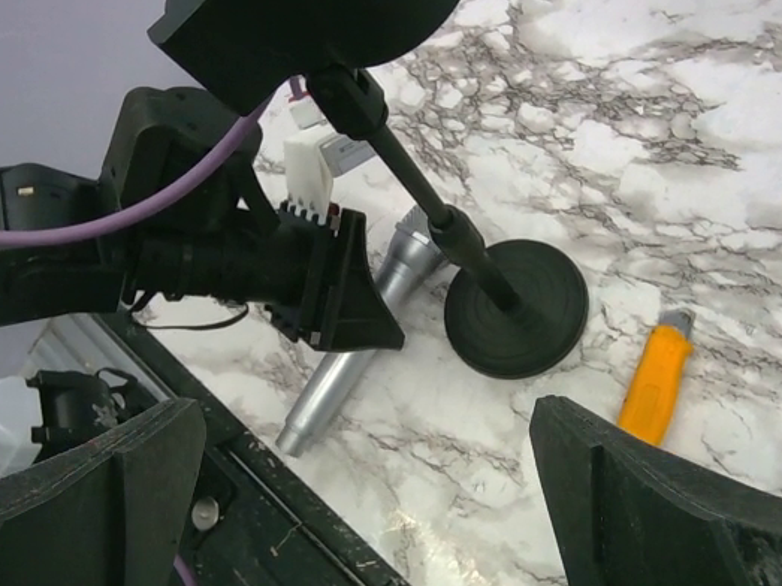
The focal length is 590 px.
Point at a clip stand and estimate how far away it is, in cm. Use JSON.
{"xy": [516, 302], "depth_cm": 43.5}
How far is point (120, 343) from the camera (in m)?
0.66
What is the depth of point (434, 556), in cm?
42.3
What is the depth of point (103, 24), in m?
0.62
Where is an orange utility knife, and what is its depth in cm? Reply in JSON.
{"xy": [652, 392], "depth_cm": 37.2}
